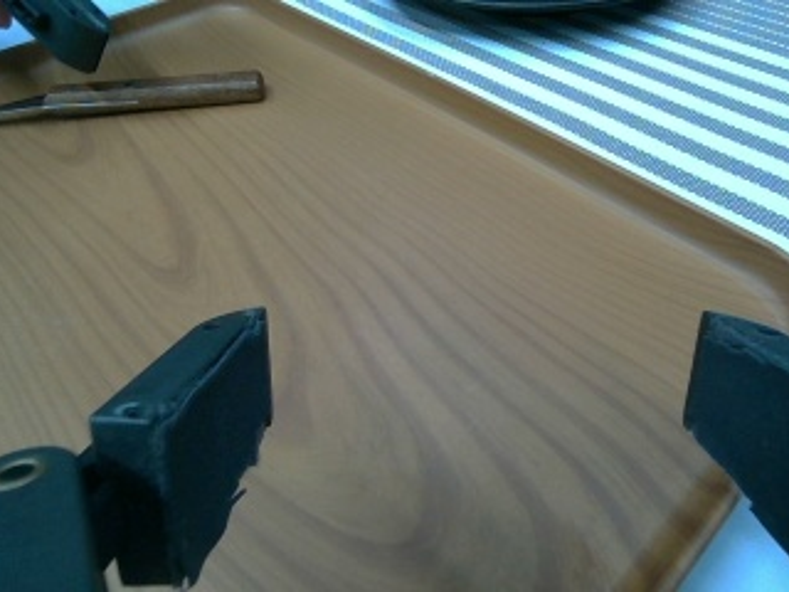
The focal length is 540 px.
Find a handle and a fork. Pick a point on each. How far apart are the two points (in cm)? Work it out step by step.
Handle: pixel (235, 87), depth ≈ 25.8 cm
Fork: pixel (112, 97), depth ≈ 25.6 cm
Gap in the image plane ≈ 5.9 cm
Depth gap = 25.8 - 25.6 = 0.2 cm
Straight-line distance = √(gap in the image plane² + depth gap²) = √(5.9² + 0.2²) = 5.9 cm
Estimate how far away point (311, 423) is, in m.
0.150
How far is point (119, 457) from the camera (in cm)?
6.1
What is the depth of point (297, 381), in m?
0.159
